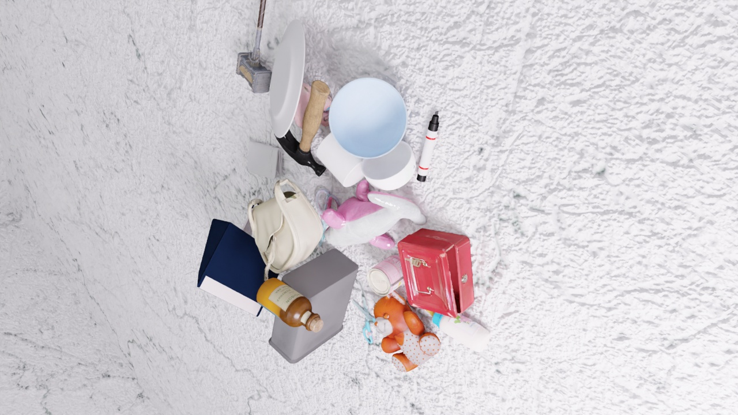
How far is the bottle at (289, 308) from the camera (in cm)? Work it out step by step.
Edge pixels: (261, 285), (321, 329)
Real size parallel to the image plane ≈ 15.7 cm
Size in pixels = √((321 - 261)² + (329 - 285)²) = 74 px
Focal length ≈ 530 px
Depth = focal length × real size / size in pixels = 530 × 15.7 / 74 = 112.4 cm
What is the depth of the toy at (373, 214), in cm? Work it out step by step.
Edge pixels: (321, 217), (426, 217)
Real size parallel to the image plane ≈ 22.1 cm
Size in pixels = 426 - 321 = 105 px
Depth = focal length × real size / size in pixels = 530 × 22.1 / 105 = 111.6 cm
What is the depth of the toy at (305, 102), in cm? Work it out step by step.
Edge pixels: (302, 85), (302, 126)
Real size parallel to the image plane ≈ 8.9 cm
Size in pixels = 126 - 85 = 41 px
Depth = focal length × real size / size in pixels = 530 × 8.9 / 41 = 115.0 cm
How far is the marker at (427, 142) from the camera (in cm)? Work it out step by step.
Edge pixels: (437, 111), (419, 181)
Real size parallel to the image plane ≈ 13.6 cm
Size in pixels = √((437 - 419)² + (181 - 111)²) = 72 px
Depth = focal length × real size / size in pixels = 530 × 13.6 / 72 = 100.1 cm
